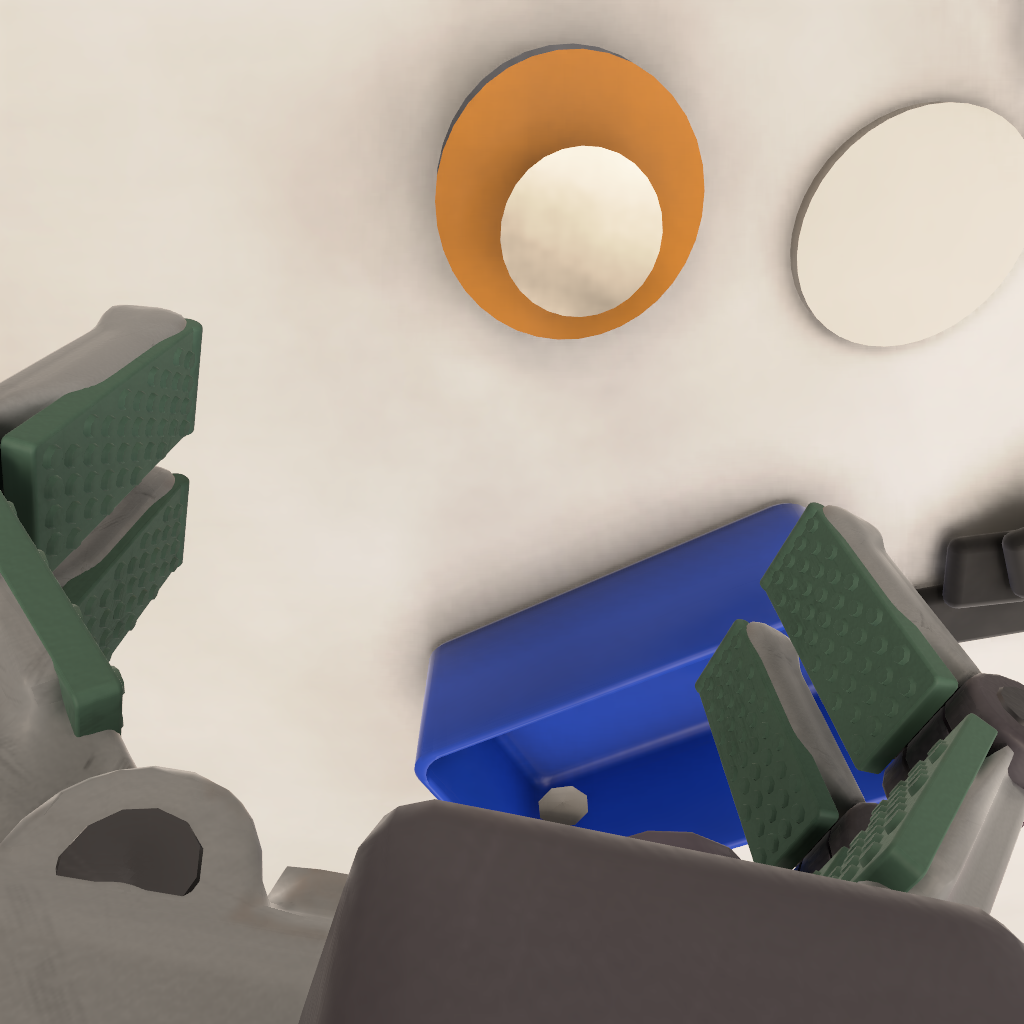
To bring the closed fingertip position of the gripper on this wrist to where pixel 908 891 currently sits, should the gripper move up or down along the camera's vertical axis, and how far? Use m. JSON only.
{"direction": "down", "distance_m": 0.032}

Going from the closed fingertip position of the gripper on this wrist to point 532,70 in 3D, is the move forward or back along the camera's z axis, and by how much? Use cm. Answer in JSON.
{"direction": "forward", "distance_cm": 7.1}

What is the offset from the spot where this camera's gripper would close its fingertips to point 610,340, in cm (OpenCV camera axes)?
(4.8, -7.9, 17.2)

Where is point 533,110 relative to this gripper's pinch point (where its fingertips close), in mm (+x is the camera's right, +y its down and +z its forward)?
(11, -125, 77)

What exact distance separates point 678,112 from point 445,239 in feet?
0.26

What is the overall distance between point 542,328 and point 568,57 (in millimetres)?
80

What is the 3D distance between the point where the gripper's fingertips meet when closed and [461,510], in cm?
21.8

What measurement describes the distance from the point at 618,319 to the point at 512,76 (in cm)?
8.1

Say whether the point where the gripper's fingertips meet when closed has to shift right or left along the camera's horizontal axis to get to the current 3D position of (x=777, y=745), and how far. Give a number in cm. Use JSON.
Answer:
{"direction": "right", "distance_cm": 5.1}

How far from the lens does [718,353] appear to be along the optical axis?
311 mm

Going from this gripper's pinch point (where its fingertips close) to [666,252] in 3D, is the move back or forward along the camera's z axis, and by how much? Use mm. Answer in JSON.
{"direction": "forward", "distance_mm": 99}

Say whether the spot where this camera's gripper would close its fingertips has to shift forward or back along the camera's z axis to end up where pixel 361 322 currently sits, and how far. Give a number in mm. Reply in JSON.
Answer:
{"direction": "forward", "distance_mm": 167}

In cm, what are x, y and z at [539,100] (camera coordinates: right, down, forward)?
(0.8, -12.3, 21.1)

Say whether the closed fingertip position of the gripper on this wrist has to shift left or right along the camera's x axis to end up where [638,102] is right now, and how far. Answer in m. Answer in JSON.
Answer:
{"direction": "right", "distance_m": 0.043}

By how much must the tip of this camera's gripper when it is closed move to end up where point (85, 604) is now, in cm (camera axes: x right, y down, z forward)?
(-5.6, 0.9, -3.5)

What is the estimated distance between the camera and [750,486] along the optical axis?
1.137 feet

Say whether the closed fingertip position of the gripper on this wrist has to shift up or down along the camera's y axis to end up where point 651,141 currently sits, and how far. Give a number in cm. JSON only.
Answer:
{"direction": "up", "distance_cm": 11.8}

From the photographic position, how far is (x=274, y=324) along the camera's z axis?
0.996 ft

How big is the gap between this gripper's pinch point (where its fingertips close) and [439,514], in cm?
22.1

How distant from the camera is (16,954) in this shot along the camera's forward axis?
0.122ft
